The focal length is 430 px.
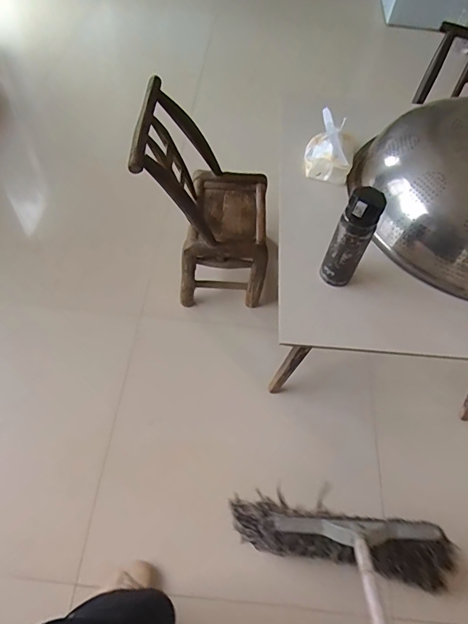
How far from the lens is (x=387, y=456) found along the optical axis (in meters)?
1.456

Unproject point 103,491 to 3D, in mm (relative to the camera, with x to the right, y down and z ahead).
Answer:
(-394, 543, 1313)

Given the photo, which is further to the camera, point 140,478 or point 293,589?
point 140,478

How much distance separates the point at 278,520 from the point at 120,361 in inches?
31.52

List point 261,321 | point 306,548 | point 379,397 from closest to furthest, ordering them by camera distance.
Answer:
1. point 306,548
2. point 379,397
3. point 261,321

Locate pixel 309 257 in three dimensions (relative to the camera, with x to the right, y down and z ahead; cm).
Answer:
(23.3, -17.0, 134.8)

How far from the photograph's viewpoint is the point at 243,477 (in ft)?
4.389

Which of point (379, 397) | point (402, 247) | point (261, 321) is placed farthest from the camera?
point (261, 321)

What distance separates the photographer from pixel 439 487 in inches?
56.87

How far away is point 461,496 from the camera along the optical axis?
1.436m

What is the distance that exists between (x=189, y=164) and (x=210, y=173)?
11.0cm

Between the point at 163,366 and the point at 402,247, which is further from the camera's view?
the point at 163,366

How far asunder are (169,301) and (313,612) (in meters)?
1.051

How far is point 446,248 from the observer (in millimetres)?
1004

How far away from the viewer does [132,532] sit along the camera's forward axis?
123.5 centimetres

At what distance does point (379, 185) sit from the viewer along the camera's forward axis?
98.3 cm

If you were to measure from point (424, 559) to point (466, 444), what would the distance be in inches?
20.21

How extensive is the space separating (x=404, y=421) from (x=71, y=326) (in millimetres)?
1251

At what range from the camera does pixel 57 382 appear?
156.1 cm

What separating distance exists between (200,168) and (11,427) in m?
1.111

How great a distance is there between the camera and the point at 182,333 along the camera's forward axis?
5.331 ft

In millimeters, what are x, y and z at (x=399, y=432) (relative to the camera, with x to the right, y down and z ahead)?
(553, 403, 1449)

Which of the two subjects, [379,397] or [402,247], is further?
[379,397]
